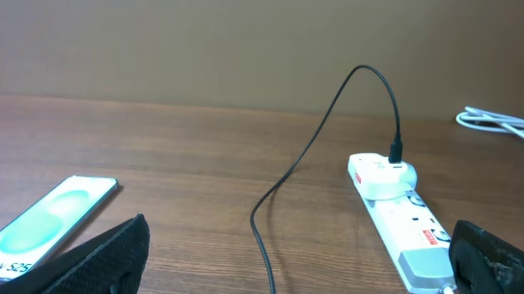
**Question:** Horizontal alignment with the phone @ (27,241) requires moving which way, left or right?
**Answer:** left

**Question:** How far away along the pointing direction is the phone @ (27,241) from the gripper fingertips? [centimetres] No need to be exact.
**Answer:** 15 centimetres

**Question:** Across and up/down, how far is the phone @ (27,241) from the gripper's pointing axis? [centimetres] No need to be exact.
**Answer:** left: 26 centimetres, down: 16 centimetres

